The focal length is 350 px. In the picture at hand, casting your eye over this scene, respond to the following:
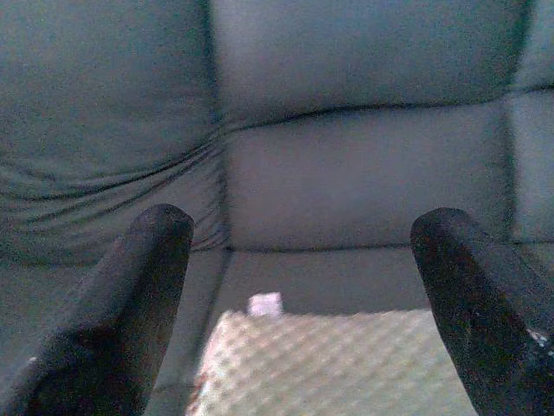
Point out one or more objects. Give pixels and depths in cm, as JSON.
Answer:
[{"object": "small white tag", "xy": [264, 304], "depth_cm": 57.0}]

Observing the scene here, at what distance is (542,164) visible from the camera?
2.075 feet

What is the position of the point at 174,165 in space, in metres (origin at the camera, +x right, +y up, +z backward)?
(-0.209, 0.081, -0.687)

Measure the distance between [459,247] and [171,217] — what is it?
69 mm

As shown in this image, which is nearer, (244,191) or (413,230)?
(413,230)

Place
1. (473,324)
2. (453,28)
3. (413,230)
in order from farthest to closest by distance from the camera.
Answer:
(453,28) > (413,230) > (473,324)

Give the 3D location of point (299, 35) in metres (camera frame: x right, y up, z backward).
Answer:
(0.032, 0.288, -0.588)

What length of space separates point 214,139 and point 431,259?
647 millimetres

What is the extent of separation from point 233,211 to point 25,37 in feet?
1.470

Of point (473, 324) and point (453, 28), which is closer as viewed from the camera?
point (473, 324)

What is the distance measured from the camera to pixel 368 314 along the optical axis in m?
0.492

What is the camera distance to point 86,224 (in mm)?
672

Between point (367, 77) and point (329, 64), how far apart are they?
0.236ft

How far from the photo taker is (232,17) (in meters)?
0.591

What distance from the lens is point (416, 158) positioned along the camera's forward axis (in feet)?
2.127

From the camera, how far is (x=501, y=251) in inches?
2.89

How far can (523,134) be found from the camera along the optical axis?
2.096 feet

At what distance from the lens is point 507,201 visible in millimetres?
660
